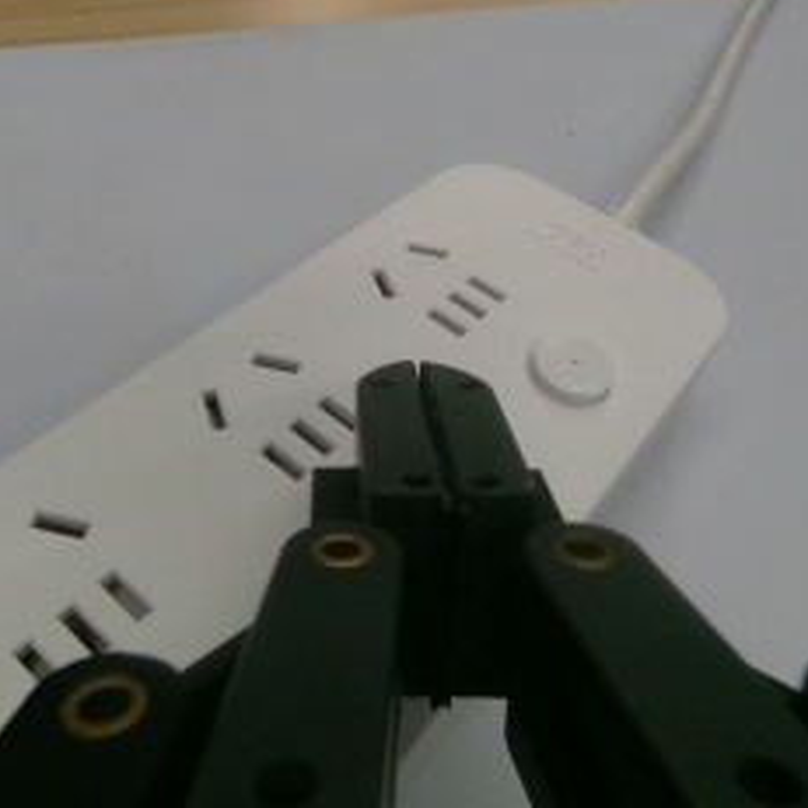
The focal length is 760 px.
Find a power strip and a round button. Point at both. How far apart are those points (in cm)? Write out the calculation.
Power strip: pixel (99, 550), depth ~ 10.0 cm
Round button: pixel (568, 362), depth ~ 12.9 cm
Gap across the image ~ 7.6 cm
Depth gap = 12.9 - 10.0 = 2.9 cm
Straight-line distance = sqrt(gap across the image**2 + depth gap**2) = sqrt(7.6**2 + 2.9**2) = 8.1 cm
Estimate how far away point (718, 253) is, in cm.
20.8
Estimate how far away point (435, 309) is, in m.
0.137
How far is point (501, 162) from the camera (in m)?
0.225
